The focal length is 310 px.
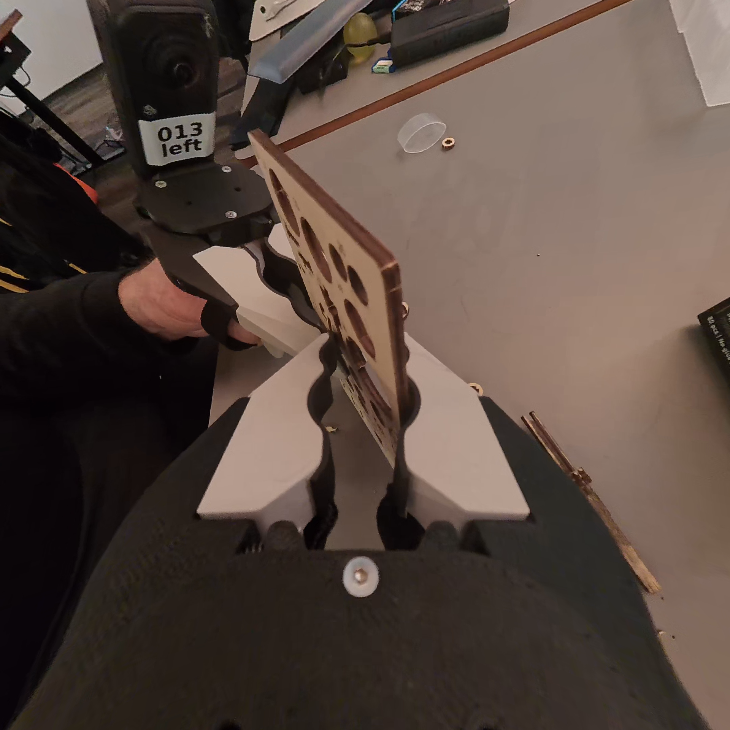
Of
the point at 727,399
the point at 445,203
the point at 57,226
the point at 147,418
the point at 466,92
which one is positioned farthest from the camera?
the point at 57,226

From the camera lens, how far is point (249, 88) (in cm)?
50.0

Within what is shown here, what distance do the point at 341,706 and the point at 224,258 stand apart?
17.8 centimetres

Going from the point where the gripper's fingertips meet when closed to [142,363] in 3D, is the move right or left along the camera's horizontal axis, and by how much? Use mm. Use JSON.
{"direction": "left", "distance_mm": 209}

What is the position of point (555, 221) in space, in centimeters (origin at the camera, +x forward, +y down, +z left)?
(23.5, -11.0, -14.6)

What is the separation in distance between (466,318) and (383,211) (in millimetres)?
148

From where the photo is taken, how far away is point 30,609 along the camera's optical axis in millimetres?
218

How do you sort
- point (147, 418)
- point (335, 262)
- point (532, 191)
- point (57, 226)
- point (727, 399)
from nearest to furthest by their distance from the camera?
1. point (335, 262)
2. point (727, 399)
3. point (532, 191)
4. point (147, 418)
5. point (57, 226)

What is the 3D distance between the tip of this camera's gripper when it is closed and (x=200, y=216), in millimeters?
116

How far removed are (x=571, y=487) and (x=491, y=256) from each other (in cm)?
21.3

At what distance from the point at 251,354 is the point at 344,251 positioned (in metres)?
0.23

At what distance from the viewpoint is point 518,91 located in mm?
304

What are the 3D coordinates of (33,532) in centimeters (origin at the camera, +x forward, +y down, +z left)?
(23.0, 12.6, 24.9)

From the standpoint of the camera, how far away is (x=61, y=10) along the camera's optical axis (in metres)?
3.07

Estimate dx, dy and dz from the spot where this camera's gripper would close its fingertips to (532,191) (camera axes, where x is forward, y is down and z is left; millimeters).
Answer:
(100, -128, -138)

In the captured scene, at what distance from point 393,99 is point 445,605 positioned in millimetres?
481

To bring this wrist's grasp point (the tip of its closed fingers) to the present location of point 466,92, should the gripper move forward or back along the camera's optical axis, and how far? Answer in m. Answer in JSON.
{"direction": "forward", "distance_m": 0.176}

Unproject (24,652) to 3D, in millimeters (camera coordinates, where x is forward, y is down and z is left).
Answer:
(212, 199, 236)

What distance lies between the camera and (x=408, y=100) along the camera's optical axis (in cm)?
35.6

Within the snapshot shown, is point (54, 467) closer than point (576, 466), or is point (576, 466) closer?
point (576, 466)

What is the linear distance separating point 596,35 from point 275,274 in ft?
1.32

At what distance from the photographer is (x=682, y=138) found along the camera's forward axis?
0.23 meters

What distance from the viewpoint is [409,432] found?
0.08 meters

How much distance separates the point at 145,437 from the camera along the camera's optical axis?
11.46 inches

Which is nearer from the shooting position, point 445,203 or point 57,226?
point 445,203

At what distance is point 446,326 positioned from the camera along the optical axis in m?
0.23

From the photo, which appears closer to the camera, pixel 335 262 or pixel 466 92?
pixel 335 262
